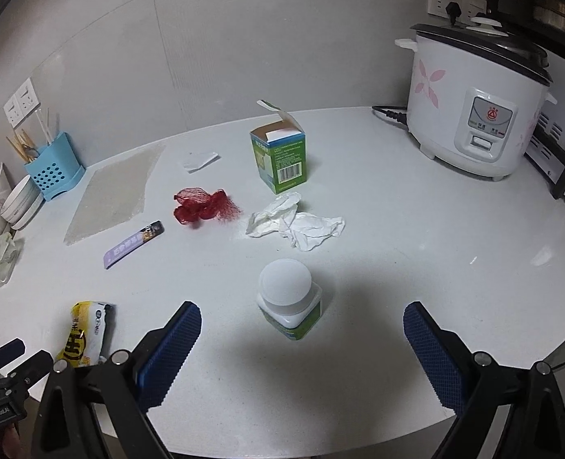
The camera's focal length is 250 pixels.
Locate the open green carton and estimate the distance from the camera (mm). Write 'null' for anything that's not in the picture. <281, 159>, 289 millimeters
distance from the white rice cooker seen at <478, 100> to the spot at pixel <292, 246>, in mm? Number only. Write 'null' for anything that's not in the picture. 296
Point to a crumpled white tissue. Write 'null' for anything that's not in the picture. <296, 223>
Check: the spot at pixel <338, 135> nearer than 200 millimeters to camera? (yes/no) no
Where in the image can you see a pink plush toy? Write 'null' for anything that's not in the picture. null
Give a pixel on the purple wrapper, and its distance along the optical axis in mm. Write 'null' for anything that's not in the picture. <133, 245>, 296 millimeters
